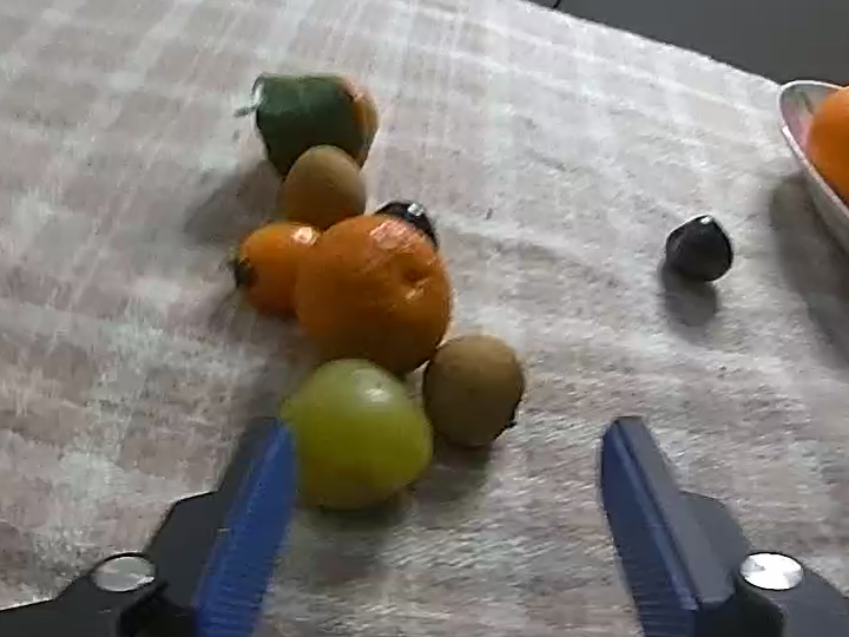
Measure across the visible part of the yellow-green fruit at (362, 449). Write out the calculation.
Physical size ≈ 3.4 cm
Edge pixels: (341, 360), (377, 509)
Size in the image = √((377 - 341)² + (509 - 360)²) = 153 px
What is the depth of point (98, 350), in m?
0.167
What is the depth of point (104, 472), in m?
0.144
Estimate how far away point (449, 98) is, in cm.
29.8
